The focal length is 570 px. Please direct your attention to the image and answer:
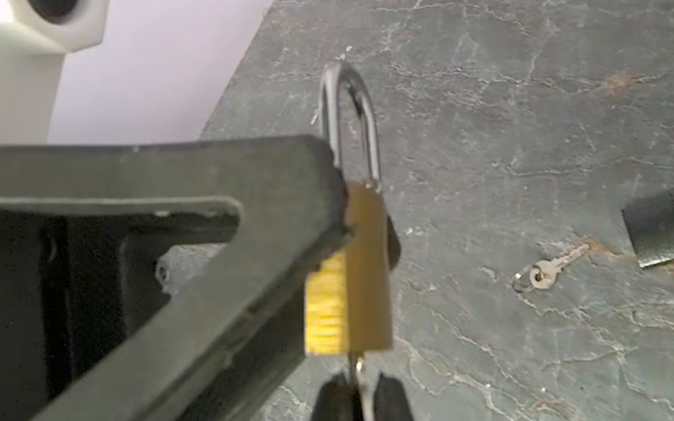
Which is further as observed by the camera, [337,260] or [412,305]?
[412,305]

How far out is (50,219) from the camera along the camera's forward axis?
0.116 meters

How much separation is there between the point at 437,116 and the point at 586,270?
157 millimetres

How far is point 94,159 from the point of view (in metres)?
0.099

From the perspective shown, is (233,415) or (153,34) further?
(153,34)

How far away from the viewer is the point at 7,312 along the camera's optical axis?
0.338 feet

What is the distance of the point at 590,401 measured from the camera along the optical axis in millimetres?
329

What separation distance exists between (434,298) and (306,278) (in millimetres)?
328

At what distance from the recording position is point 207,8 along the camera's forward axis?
25.71 inches

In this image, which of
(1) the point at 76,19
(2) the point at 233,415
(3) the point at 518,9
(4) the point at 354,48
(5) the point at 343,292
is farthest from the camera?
(4) the point at 354,48

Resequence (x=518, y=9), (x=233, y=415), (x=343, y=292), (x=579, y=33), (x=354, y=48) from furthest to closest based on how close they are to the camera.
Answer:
(x=354, y=48) → (x=518, y=9) → (x=579, y=33) → (x=233, y=415) → (x=343, y=292)

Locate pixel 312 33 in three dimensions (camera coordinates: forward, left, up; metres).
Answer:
(0.579, 0.025, 0.174)

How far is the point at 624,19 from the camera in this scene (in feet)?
1.184

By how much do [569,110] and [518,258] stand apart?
97 mm

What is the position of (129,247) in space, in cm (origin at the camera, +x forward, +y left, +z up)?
(13.5, 4.7, -0.7)

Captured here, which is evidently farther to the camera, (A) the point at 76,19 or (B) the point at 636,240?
(B) the point at 636,240

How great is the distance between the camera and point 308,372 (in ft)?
1.521

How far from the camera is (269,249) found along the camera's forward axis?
0.088 metres

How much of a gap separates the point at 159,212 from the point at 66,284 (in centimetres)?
3.4

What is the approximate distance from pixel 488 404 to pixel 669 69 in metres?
0.219

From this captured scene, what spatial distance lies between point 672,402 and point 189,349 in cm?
29.4

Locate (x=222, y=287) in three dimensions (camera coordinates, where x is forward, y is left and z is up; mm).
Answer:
(89, 17, -10)

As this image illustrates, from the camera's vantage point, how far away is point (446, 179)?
16.70 inches
